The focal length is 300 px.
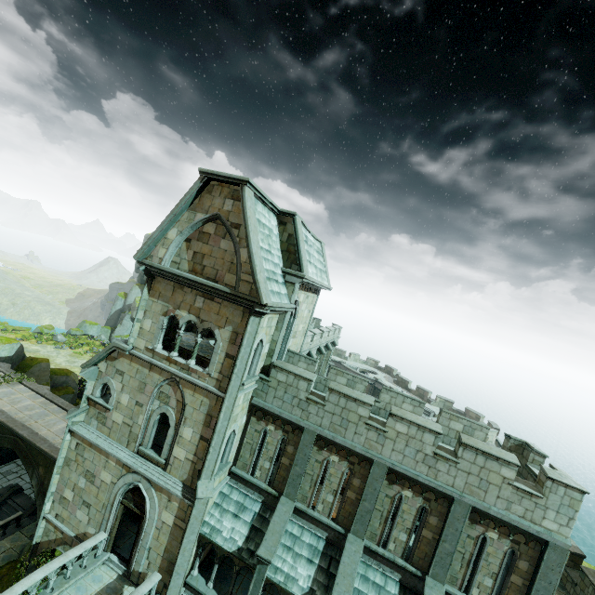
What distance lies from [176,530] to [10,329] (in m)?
52.5

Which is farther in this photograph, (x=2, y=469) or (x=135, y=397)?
(x=2, y=469)

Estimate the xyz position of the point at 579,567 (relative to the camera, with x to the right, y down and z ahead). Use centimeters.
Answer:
(1397, 1337, 1473)

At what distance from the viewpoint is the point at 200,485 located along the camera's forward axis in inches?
475

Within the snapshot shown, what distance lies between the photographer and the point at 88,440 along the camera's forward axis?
13.8m

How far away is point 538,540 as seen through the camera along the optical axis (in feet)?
35.8

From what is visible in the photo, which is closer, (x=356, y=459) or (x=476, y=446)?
(x=476, y=446)

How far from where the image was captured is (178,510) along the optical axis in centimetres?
1237

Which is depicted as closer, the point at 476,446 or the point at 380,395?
the point at 476,446

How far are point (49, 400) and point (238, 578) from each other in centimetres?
1895

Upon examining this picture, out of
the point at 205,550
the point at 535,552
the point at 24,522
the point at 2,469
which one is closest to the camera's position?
the point at 535,552

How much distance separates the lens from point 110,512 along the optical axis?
1332 centimetres

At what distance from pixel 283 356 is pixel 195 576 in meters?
10.8

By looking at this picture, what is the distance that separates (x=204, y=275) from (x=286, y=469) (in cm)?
967

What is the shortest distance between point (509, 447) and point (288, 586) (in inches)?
454

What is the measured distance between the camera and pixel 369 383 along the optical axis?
45.5m

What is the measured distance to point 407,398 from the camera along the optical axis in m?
15.5

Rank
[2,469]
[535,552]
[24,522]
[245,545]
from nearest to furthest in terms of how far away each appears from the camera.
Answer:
1. [535,552]
2. [245,545]
3. [24,522]
4. [2,469]

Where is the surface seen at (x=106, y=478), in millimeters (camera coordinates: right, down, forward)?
(-8725, 8258, 13586)

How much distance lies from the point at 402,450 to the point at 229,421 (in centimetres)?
724

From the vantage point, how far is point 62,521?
14.2 meters

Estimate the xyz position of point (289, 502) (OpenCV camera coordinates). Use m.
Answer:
(-0.36, 9.27, 13.45)

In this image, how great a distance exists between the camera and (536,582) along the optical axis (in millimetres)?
10695
